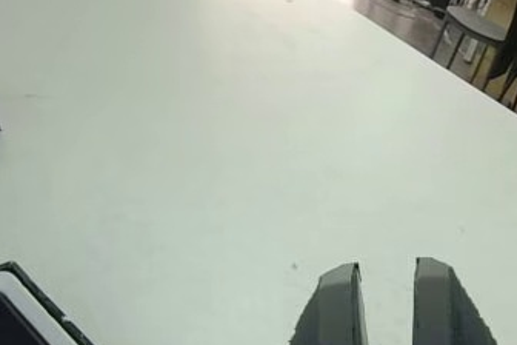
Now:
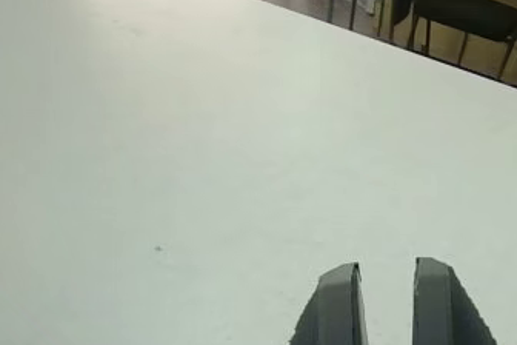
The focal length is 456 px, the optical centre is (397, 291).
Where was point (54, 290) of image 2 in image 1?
[205, 288]
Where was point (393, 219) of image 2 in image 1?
[508, 292]
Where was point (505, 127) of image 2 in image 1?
out of view
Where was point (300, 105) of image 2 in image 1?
[431, 154]
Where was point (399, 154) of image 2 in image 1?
out of view
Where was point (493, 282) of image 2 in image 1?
out of view
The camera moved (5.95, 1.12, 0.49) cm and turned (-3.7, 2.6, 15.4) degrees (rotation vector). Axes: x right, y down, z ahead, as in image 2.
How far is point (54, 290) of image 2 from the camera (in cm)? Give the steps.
In image 1: (205, 288)
Lens distortion: small
With the camera's turn undone = (205, 288) rotated by (3.7, -2.6, -15.4) degrees = (183, 313)
Shift in x = 183 − 54 = 129 px
Pixels from centre = 183 − 397 = -214 px
Depth = (focal length × move right − pixels from centre × move ahead) ÷ shift = (456 × 5.95 − (-214) × 0.49) ÷ 129 = (2713.2 − (-104.86)) ÷ 129 = 2818.06 ÷ 129 = 21.8 cm
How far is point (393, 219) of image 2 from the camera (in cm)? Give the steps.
In image 1: (508, 292)
Lens distortion: small
With the camera's turn undone = (508, 292) rotated by (3.7, -2.6, -15.4) degrees = (479, 236)
Shift in x = 479 − 393 = 86 px
Pixels from centre = 479 − 397 = 82 px
Depth = (focal length × move right − pixels from centre × move ahead) ÷ shift = (456 × 5.95 − 82 × 0.49) ÷ 86 = (2713.2 − 40.18) ÷ 86 = 2673.02 ÷ 86 = 31.1 cm
